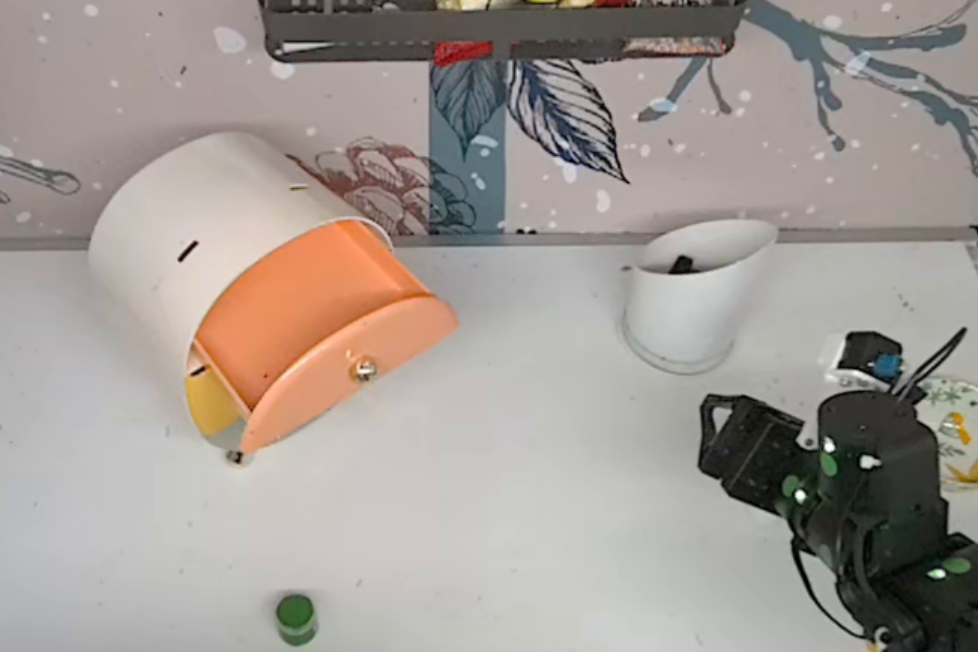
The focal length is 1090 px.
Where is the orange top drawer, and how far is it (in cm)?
(299, 325), 90.6 cm
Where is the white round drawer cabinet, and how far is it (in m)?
(179, 218), 0.947 m
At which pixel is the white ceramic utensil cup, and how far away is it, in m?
(684, 292), 1.062 m
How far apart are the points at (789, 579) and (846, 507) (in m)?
0.108
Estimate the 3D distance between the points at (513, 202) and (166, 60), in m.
0.408
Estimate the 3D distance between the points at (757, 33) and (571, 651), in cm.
63.6
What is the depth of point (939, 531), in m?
0.660
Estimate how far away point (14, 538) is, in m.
1.054
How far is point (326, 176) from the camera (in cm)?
121.3
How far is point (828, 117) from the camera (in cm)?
118.8
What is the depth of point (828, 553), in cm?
69.8
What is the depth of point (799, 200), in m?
1.240
